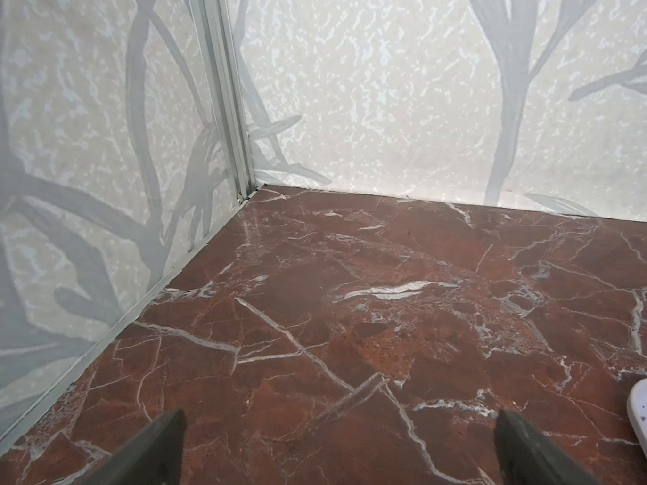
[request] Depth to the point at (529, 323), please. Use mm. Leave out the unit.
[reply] 263
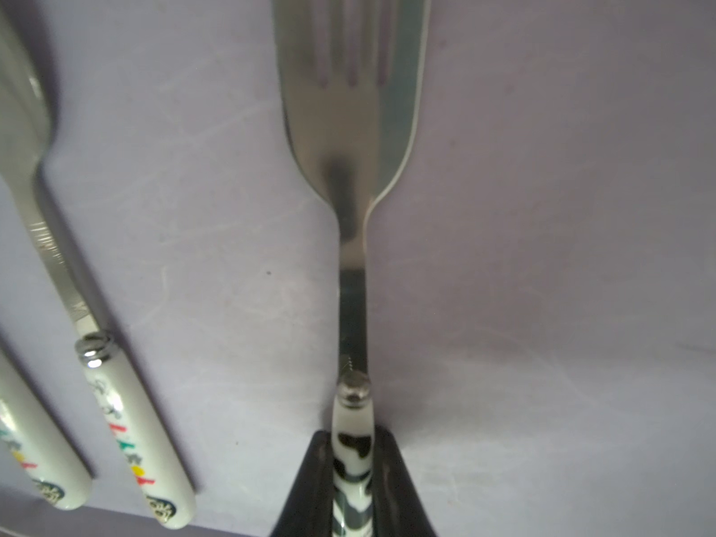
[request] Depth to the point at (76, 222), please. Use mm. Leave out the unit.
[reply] 74
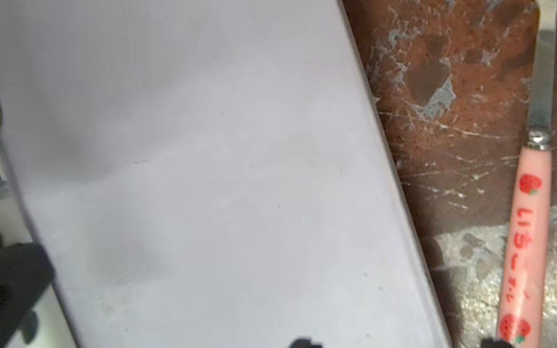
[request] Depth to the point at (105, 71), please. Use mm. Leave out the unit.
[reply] 239
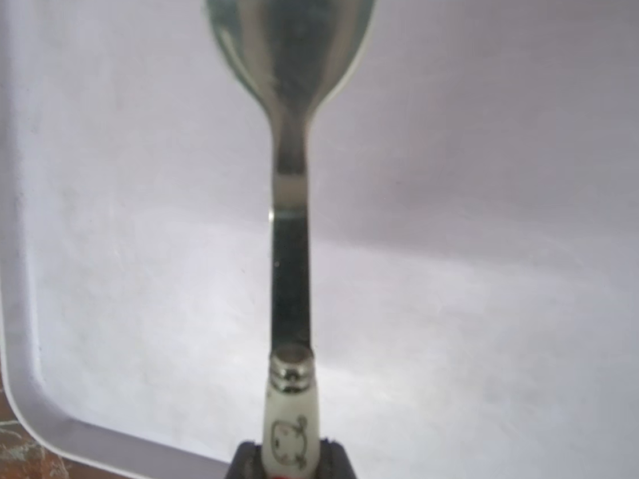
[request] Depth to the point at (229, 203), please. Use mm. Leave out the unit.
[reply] 150
